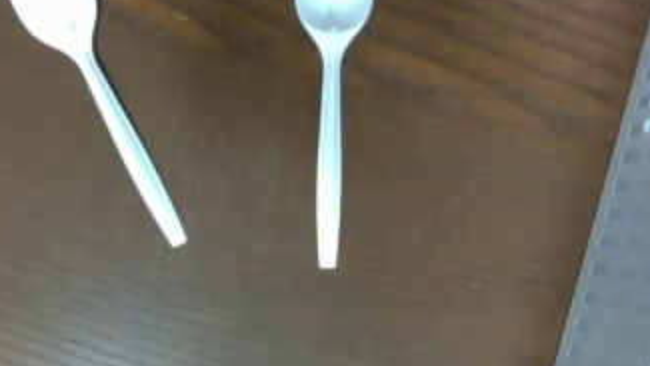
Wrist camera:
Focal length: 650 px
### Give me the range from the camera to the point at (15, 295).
29.3 cm

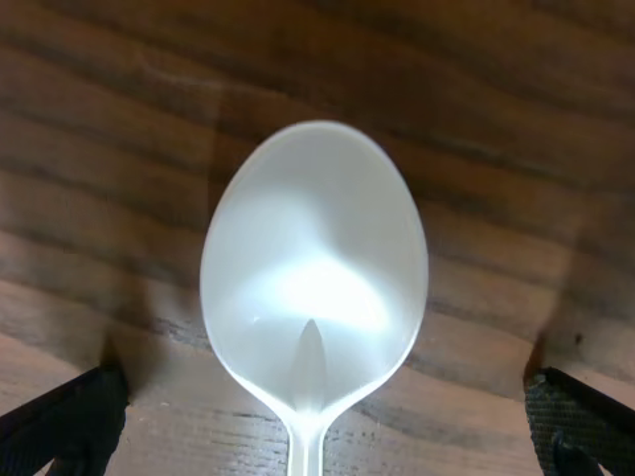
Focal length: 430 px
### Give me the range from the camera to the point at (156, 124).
6.9 cm

